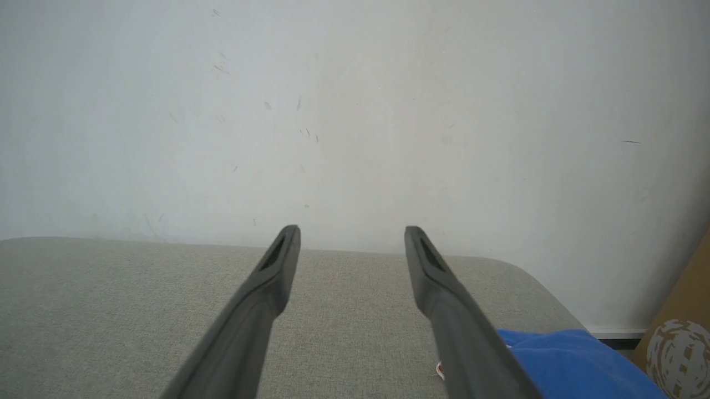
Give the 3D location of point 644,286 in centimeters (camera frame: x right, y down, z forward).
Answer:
(74.0, 22.5, 65.6)

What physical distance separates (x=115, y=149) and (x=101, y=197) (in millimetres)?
137

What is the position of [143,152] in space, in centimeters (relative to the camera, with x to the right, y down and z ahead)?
(-46.0, -10.1, 59.0)

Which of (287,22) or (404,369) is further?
(287,22)

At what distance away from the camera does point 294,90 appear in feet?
1.744

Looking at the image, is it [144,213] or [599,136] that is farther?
[144,213]

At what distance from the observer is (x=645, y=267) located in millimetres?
637

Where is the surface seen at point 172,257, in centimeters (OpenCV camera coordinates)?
(-30.7, 10.2, 45.7)

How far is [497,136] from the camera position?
1.797 feet

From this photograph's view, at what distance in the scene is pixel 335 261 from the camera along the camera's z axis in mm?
465

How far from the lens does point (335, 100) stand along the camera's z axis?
1.757 ft

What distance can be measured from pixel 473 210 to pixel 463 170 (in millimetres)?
98

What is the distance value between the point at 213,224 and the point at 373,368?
526 mm

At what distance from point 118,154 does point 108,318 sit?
1.435ft

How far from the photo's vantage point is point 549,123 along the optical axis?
53.4 cm

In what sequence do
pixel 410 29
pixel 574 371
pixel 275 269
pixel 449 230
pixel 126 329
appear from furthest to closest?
pixel 449 230 → pixel 410 29 → pixel 126 329 → pixel 574 371 → pixel 275 269

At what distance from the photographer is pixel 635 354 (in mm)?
659

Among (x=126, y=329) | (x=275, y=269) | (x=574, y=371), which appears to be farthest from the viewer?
(x=126, y=329)

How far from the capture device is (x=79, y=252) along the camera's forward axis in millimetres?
466

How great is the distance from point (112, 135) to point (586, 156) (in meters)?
1.011

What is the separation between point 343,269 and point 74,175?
686mm

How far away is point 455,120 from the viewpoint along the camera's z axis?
0.541 meters
